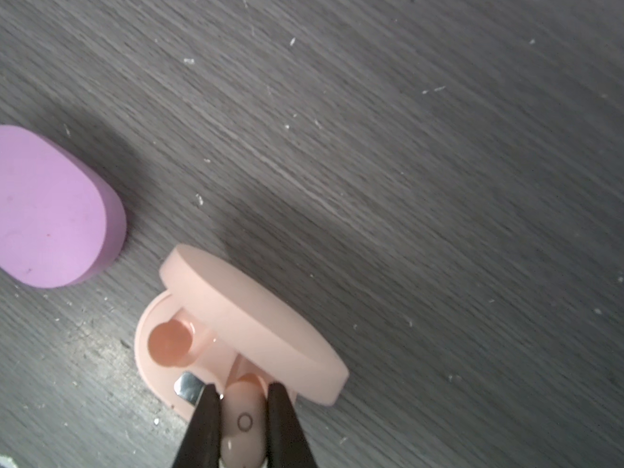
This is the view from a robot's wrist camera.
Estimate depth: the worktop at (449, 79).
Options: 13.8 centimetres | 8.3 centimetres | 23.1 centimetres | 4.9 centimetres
13.8 centimetres
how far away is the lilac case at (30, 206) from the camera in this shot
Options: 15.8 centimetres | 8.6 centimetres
8.6 centimetres
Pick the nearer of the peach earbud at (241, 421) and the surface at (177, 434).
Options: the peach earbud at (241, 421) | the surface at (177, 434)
the peach earbud at (241, 421)
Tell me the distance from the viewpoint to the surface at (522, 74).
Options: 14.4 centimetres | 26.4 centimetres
14.4 centimetres
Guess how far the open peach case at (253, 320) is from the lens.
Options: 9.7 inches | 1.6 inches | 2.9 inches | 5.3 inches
2.9 inches
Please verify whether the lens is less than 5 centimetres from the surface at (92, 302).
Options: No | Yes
No
